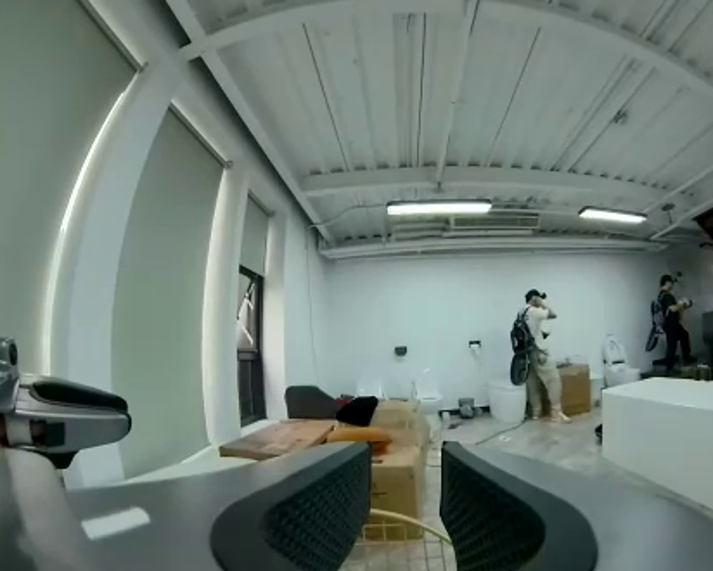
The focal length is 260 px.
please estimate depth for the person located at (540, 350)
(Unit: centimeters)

It's 261.6 cm away.

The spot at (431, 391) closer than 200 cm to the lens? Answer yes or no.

No.

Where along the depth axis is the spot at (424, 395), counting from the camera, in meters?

About 3.209 m from the camera.

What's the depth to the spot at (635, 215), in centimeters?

Depth: 221.8 cm.

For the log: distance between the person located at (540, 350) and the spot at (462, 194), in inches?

Close to 86.1 in.

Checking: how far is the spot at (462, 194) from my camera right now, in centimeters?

Estimated at 301.6 cm.

